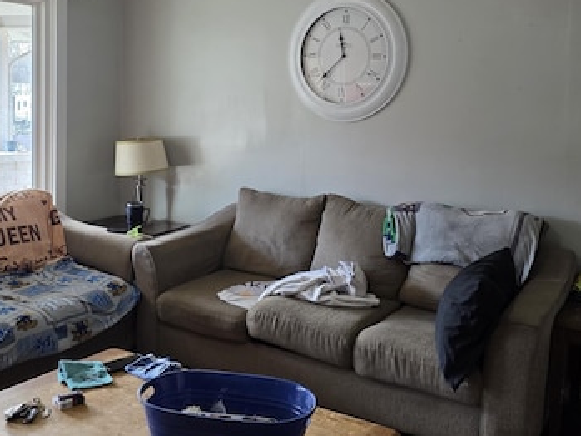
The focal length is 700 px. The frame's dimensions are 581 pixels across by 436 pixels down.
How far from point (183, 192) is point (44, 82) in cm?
107

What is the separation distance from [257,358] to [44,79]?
218 cm

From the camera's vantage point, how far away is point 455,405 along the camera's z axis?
9.01ft

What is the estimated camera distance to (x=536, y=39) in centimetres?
326

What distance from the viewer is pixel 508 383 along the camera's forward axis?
2.61 m

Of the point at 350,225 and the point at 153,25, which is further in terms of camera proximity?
the point at 153,25

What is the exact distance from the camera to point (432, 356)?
2710 millimetres

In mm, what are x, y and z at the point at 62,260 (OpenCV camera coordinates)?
(-1188, 216, 3694)

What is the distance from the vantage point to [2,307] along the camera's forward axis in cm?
306

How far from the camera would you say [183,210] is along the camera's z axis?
446 centimetres

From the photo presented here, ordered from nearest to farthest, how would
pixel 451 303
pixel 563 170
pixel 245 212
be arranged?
pixel 451 303 → pixel 563 170 → pixel 245 212

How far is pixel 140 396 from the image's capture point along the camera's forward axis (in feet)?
6.20

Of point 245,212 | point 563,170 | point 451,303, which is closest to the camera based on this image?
point 451,303

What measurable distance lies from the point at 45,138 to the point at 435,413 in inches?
108

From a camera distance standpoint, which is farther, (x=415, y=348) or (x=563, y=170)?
(x=563, y=170)

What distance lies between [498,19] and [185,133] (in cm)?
202

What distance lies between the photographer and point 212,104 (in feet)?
14.0

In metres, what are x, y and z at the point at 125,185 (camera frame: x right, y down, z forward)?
(-1.09, -0.22, 4.66)

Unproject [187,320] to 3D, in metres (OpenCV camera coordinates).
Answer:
(-0.48, 0.47, 3.34)

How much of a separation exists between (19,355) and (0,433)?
0.94 metres

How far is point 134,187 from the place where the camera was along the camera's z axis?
463 centimetres

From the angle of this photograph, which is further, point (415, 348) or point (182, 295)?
point (182, 295)

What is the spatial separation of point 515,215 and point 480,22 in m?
0.96
